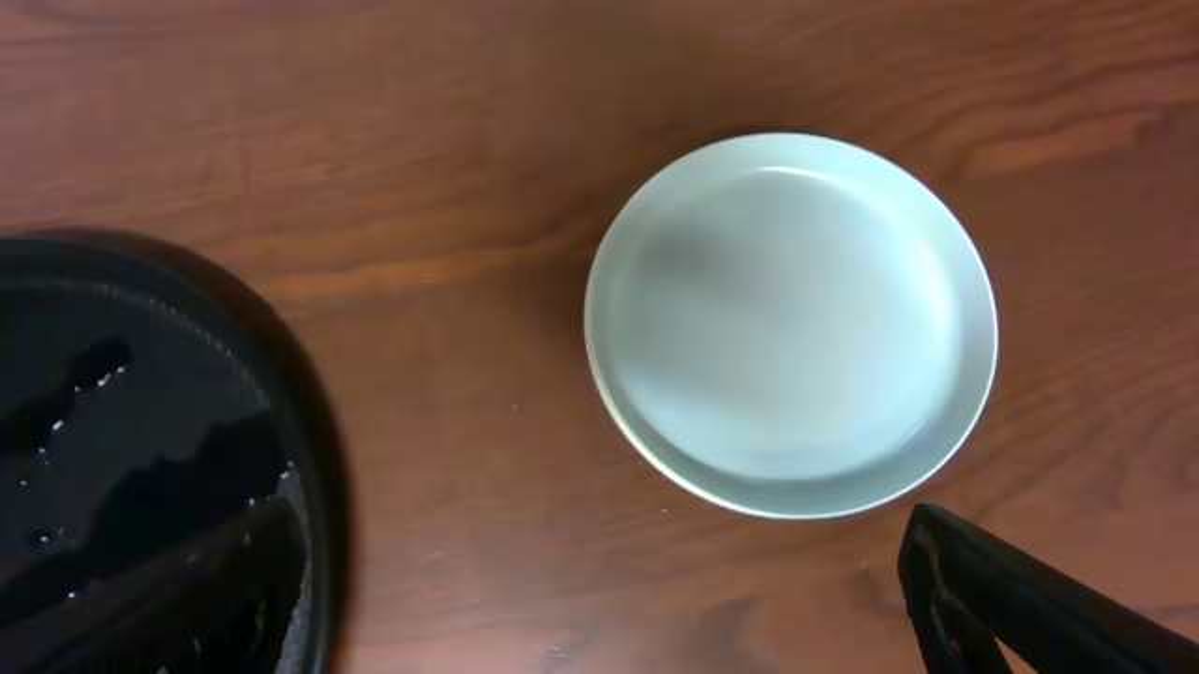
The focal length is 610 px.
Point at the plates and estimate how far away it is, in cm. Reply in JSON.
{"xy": [791, 321], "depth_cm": 30.7}
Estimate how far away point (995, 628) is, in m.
0.07
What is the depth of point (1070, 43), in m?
0.35
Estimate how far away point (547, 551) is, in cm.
28.6
